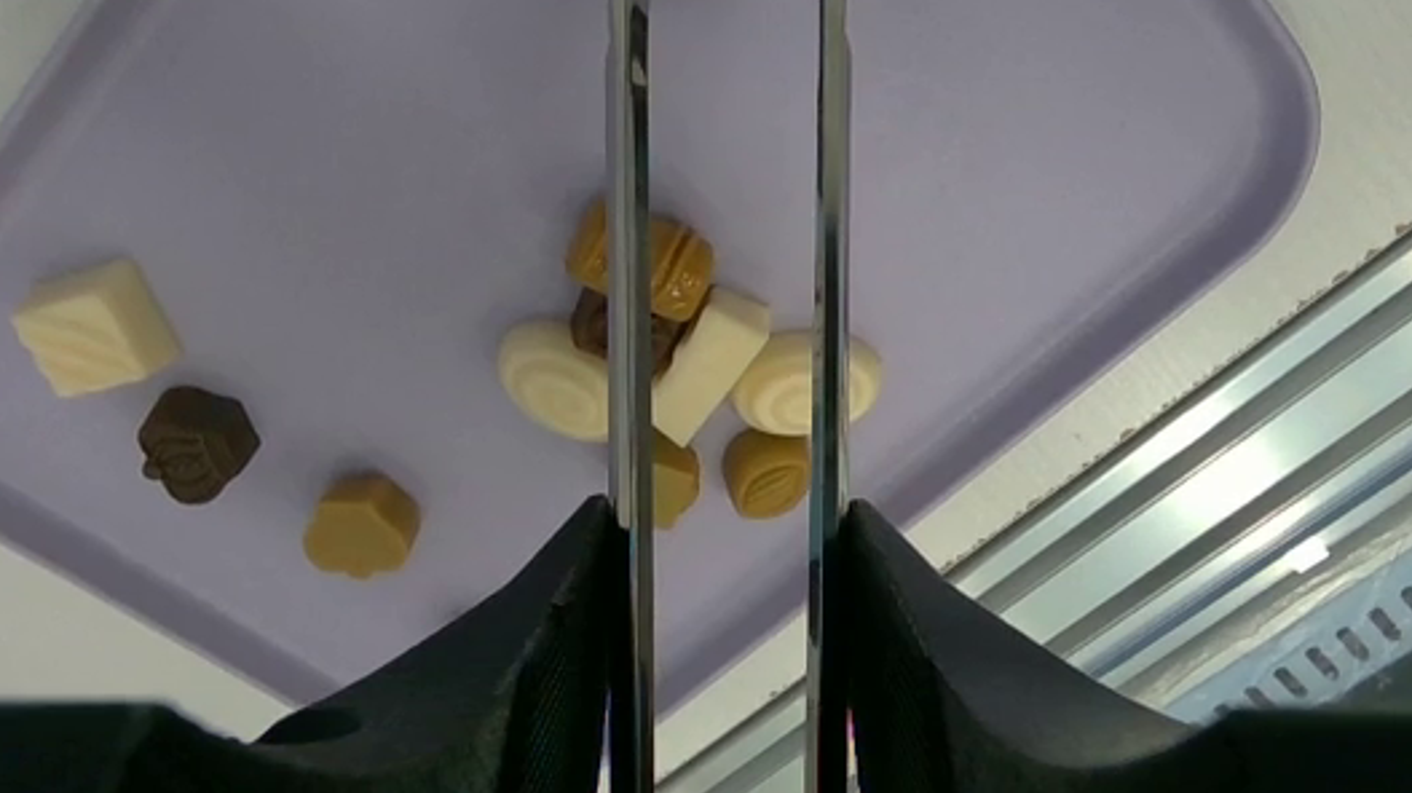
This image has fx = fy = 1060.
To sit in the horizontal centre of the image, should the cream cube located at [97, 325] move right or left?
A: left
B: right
B
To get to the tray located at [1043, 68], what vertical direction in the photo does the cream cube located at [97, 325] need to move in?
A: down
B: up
B
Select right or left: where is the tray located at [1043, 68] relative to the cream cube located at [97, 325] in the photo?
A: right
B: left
A
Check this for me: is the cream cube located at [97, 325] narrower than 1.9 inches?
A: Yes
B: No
A
